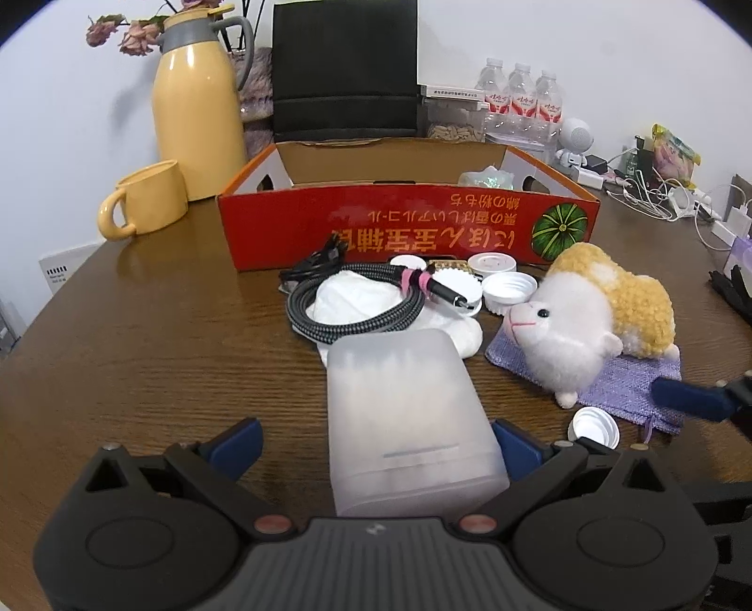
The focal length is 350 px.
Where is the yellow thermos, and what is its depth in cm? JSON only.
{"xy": [200, 103], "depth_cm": 36.0}
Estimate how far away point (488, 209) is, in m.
0.257
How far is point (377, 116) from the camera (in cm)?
52.1
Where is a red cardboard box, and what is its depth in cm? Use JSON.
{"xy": [403, 225], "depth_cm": 26.5}
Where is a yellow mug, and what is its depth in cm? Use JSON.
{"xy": [145, 200], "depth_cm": 34.8}
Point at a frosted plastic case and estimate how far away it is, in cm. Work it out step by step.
Pixel: (409, 414)
Edges: (328, 429), (488, 421)
Size in the image = √((488 - 328)² + (429 - 421)²) = 160 px
Actual size ≈ 6.1 cm
Depth = focal length · actual size / size in the image = 350 · 6.1 / 160 = 13.3 cm
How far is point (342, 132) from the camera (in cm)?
54.0
